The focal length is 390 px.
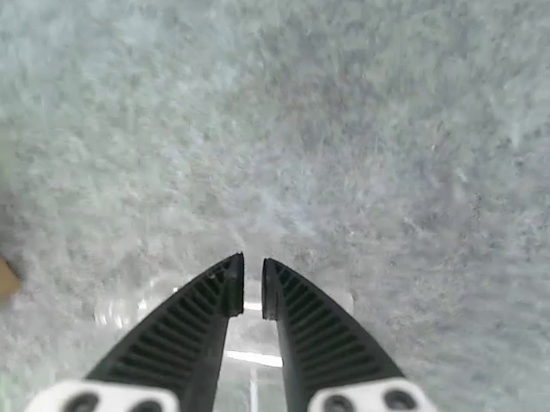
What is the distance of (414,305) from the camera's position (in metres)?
0.199

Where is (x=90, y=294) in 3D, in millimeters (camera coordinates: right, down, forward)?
(-103, 47, 209)

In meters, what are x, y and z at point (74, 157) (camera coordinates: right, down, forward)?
(-0.113, -0.027, 0.210)

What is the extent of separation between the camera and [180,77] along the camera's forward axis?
202 mm

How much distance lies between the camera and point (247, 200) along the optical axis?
200 mm

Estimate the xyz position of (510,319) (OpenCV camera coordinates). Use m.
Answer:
(0.115, 0.057, 0.197)

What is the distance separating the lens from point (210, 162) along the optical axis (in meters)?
0.200

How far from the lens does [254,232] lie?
19.8cm

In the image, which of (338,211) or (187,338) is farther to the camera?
(338,211)

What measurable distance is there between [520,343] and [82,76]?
0.269 meters

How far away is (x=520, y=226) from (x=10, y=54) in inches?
11.16

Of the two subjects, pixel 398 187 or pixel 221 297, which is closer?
pixel 221 297

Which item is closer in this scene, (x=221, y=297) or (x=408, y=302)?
(x=221, y=297)

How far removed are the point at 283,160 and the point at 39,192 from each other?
13.4 cm

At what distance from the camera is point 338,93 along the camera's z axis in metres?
0.193

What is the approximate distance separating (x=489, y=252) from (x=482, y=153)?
5.0cm

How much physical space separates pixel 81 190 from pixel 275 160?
106mm

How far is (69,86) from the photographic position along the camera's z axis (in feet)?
0.694

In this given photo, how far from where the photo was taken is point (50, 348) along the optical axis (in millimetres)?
218

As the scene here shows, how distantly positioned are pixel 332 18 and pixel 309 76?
0.100 feet

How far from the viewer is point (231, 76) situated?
198 millimetres
